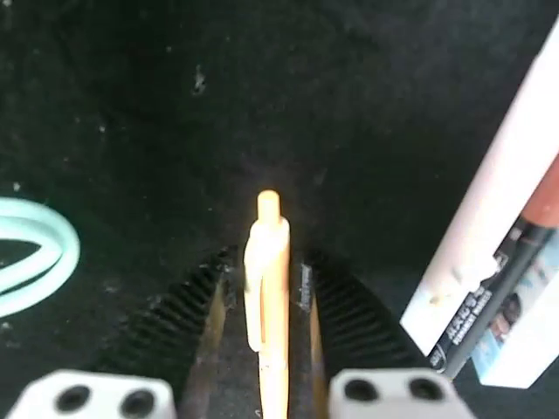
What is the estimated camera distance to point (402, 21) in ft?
0.268

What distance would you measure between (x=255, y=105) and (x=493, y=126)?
5.6 centimetres

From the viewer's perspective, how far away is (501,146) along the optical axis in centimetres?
9.2

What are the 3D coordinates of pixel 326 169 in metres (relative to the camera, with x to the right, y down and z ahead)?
(0.013, -0.009, 0.104)

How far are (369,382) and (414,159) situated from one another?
5.4 centimetres

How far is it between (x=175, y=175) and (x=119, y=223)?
28 mm

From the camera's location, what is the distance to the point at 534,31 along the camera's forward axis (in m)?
0.081

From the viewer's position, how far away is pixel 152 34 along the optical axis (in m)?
0.088

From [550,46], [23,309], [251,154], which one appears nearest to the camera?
[550,46]

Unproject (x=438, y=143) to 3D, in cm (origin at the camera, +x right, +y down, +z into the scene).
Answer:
(4.0, -1.5, 9.7)

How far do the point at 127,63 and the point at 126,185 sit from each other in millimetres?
35

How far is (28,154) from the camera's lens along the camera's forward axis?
0.108 m

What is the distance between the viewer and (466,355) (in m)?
0.136

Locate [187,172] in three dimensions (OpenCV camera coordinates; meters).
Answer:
(-0.024, -0.009, 0.108)

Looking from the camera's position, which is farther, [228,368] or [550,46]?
[228,368]

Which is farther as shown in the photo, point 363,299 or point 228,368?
point 228,368

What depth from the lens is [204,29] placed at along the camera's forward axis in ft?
0.279

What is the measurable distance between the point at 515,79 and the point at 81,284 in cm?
14.3

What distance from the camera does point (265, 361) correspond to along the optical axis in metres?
0.143

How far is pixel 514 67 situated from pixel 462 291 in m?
0.064

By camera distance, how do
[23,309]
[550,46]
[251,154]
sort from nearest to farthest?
1. [550,46]
2. [251,154]
3. [23,309]

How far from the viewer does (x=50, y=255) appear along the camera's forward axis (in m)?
0.127

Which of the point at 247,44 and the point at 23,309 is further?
the point at 23,309
